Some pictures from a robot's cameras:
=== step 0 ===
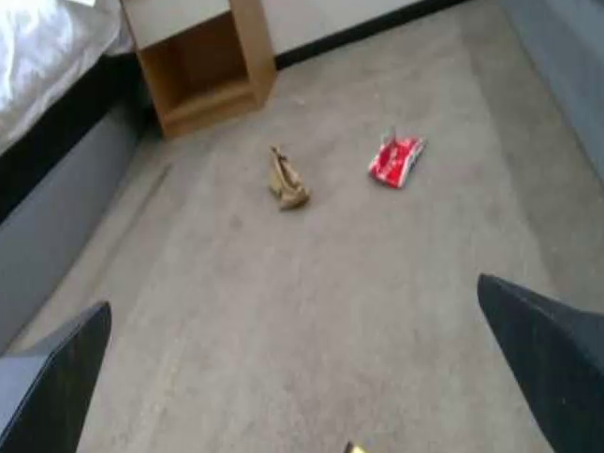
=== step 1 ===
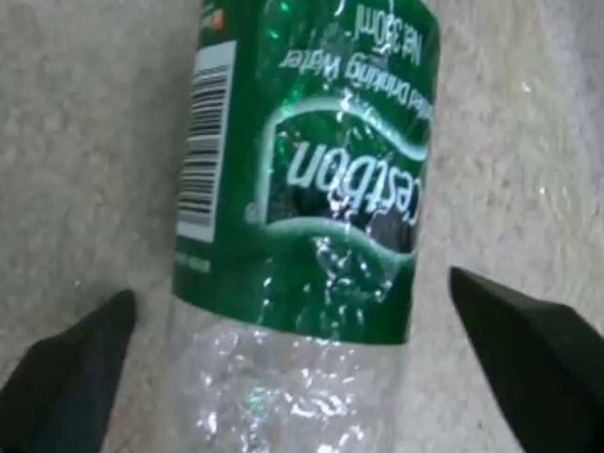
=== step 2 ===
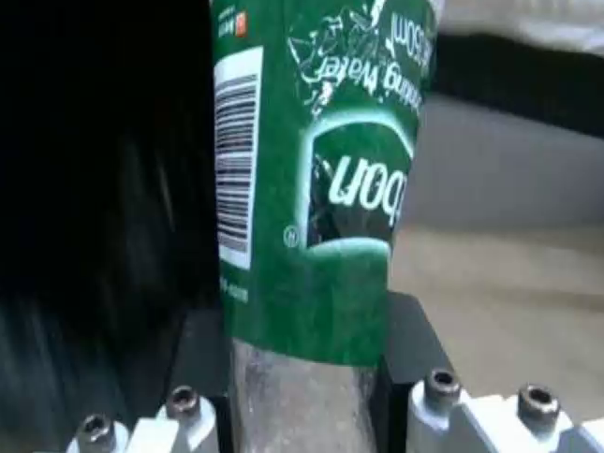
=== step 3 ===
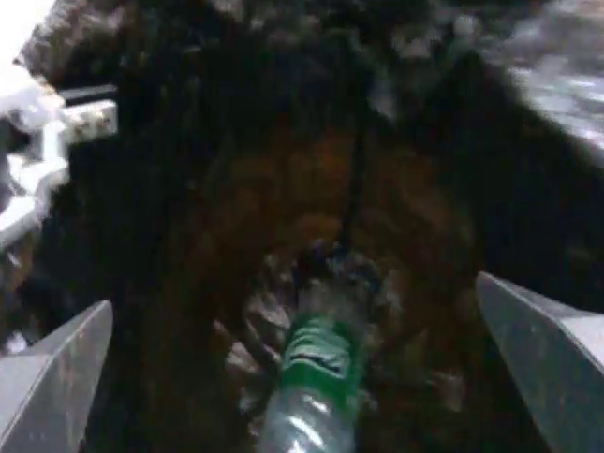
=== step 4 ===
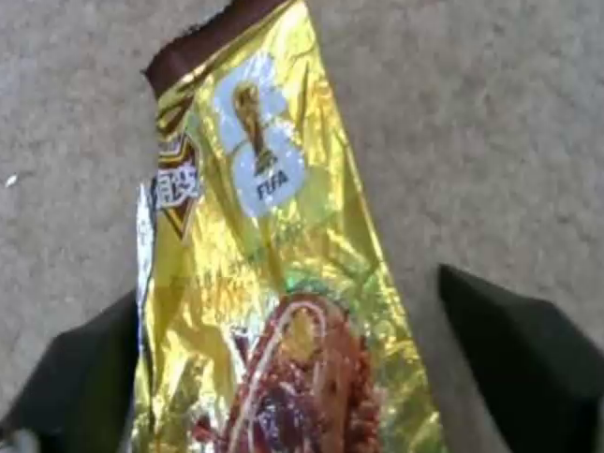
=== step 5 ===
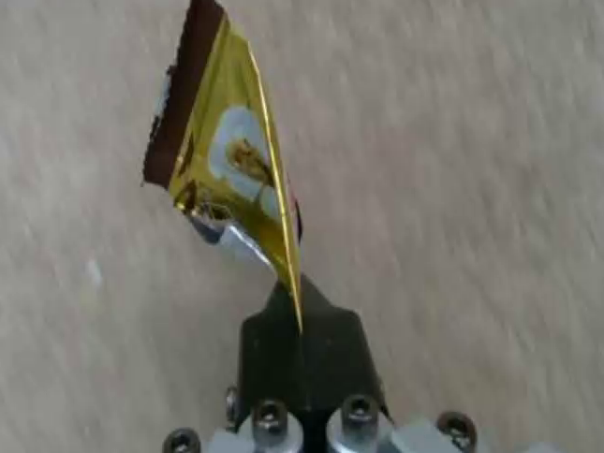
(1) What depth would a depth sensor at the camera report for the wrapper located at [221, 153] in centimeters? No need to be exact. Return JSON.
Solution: {"result_cm": 11}
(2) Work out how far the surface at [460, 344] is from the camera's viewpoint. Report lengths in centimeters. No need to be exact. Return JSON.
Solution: {"result_cm": 14}
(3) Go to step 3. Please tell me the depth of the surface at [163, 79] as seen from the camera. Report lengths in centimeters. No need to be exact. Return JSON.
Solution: {"result_cm": 23}
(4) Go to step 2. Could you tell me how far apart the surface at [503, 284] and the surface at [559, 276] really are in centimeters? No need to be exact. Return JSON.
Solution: {"result_cm": 18}
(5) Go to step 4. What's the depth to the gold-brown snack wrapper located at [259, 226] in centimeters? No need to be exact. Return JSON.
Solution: {"result_cm": 12}
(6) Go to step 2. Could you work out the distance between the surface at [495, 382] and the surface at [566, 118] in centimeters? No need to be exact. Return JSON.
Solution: {"result_cm": 47}
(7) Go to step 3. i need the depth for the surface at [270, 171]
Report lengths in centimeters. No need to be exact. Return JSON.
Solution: {"result_cm": 30}
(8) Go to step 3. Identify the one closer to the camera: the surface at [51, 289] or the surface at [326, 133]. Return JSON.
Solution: {"result": "surface at [51, 289]"}
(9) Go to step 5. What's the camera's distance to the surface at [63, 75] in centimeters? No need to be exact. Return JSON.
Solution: {"result_cm": 17}
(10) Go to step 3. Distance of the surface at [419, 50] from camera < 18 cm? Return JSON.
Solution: {"result": false}
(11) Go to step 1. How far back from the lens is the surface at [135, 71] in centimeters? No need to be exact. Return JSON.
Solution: {"result_cm": 13}
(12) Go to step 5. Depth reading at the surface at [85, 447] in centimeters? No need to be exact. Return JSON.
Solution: {"result_cm": 13}
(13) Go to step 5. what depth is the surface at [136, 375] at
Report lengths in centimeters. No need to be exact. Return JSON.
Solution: {"result_cm": 13}
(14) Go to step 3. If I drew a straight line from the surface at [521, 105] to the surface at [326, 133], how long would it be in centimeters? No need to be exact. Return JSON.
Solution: {"result_cm": 12}
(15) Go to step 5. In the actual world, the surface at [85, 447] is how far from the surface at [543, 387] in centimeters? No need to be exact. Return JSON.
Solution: {"result_cm": 13}
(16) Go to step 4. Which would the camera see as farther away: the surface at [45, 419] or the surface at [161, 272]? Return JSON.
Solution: {"result": "surface at [161, 272]"}
